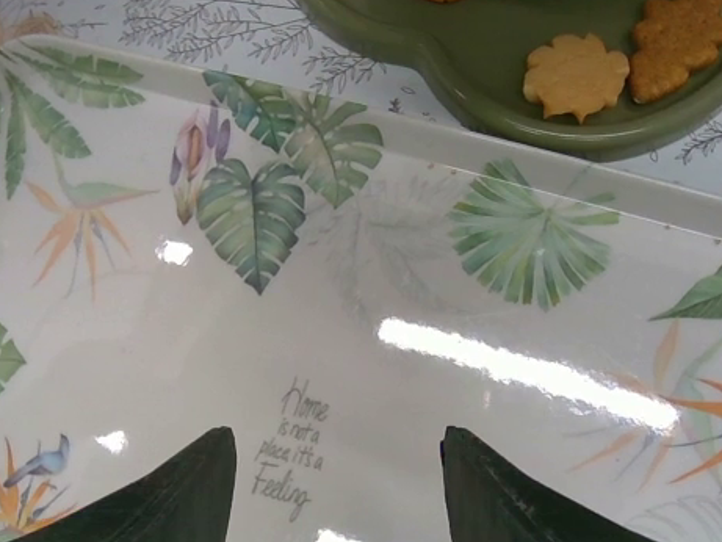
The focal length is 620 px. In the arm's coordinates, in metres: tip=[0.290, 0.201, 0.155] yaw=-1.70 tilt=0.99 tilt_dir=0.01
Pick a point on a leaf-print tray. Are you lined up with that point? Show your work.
Leaf-print tray: pixel (163, 252)
Where the gripper would land if it went straight down: (402, 436)
Gap right in the image ≈ -0.120 m
Gap up in the image ≈ 0.091 m
Image right, in the arm's axes = (cos(yaw), sin(yaw)) = (cos(-1.70), sin(-1.70)) = (-0.129, -0.992)
Image up, in the arm's axes = (-sin(yaw), cos(yaw)) = (0.992, -0.129)
Move = gap right × image right + gap up × image up = -0.120 × (-0.129, -0.992) + 0.091 × (0.992, -0.129) = (0.106, 0.107) m
Target = tip + move = (0.290, 0.201) + (0.106, 0.107) = (0.396, 0.308) m
Length of the move = √(0.106² + 0.107²) = 0.151 m
Lined up (within 0.02 m)? 0.151 ≥ 0.02, so no
